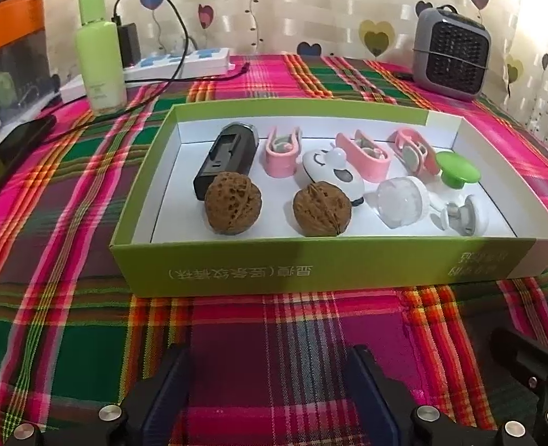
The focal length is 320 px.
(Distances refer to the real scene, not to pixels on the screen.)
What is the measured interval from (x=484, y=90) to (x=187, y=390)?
2.429 ft

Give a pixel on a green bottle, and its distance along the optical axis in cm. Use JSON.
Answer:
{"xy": [100, 59], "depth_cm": 26.9}

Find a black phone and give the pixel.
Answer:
[1,166]

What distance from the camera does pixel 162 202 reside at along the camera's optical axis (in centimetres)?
18.5

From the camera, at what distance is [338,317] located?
0.431 feet

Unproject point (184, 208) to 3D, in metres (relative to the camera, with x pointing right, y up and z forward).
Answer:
(-0.052, 0.009, 0.180)

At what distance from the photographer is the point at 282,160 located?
0.194m

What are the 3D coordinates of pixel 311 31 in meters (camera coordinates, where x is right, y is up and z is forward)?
(0.066, 0.342, 0.483)

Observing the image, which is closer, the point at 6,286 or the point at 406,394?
the point at 406,394

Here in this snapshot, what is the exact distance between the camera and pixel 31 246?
6.39 inches

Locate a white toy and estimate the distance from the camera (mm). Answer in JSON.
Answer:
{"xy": [333, 169], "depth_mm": 176}

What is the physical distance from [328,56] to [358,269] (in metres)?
0.505

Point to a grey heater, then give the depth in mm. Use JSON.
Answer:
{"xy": [450, 53], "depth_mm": 348}

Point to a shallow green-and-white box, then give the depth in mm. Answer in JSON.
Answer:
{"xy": [320, 268], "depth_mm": 128}

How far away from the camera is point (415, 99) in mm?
356

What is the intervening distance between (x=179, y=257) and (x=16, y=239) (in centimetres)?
15.3

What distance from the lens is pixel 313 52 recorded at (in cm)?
49.7

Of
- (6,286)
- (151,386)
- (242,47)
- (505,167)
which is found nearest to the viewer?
(151,386)

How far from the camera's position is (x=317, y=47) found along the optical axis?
0.495 metres

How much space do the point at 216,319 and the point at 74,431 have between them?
7.9 centimetres

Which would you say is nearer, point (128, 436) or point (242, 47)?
point (128, 436)

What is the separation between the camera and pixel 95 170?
0.727ft
